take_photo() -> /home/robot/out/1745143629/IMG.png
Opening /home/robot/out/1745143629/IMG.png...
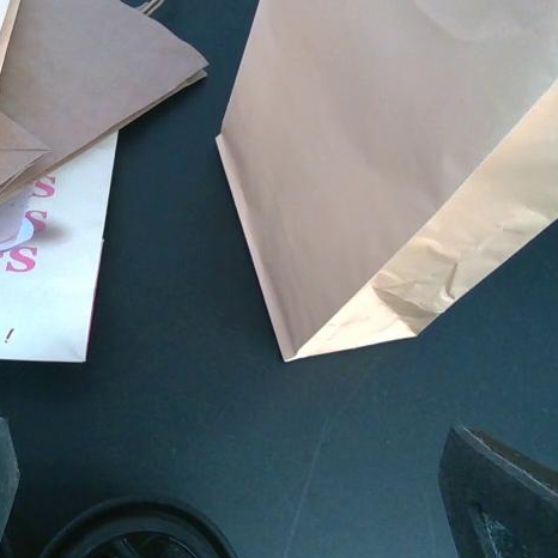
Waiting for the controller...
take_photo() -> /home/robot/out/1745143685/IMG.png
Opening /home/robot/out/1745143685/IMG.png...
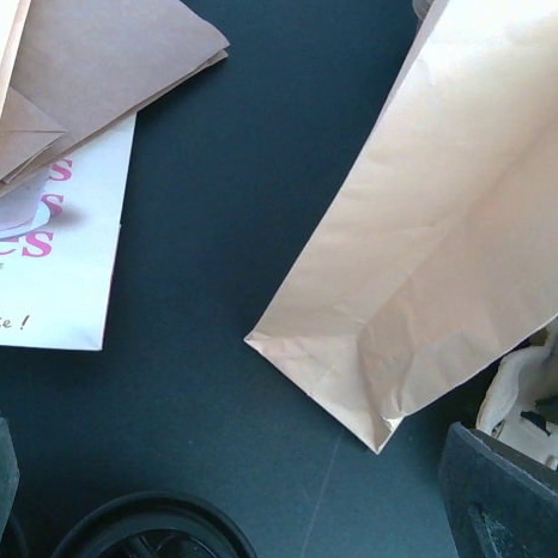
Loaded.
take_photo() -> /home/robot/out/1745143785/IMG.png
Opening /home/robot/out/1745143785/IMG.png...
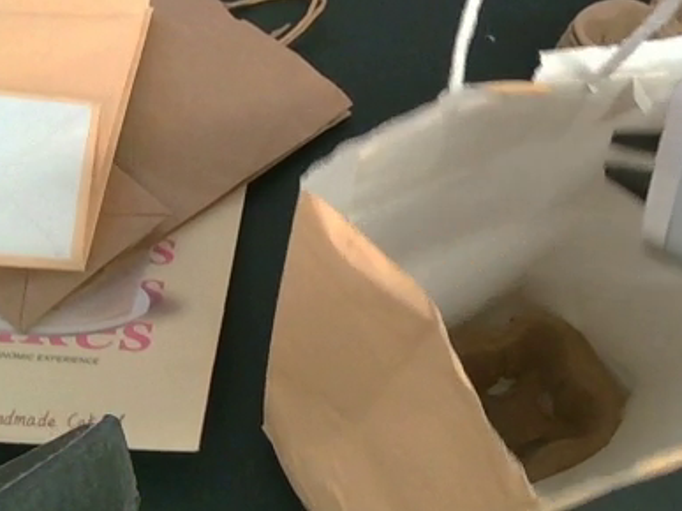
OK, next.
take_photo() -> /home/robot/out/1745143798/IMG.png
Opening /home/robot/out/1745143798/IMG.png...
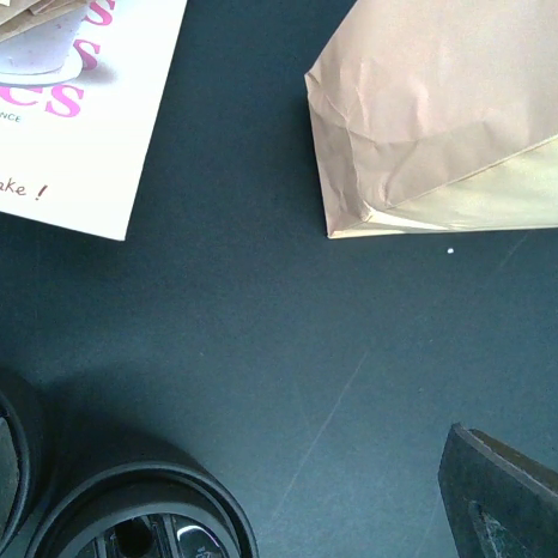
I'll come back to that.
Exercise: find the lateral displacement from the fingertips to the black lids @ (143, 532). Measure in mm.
31 left
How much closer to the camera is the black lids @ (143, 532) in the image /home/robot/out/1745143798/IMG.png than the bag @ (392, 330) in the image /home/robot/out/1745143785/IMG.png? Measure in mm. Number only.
47
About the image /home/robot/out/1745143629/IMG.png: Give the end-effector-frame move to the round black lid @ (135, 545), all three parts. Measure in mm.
36 left, 93 down, 45 forward
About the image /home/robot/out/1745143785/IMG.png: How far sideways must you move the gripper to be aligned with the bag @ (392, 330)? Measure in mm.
19 left
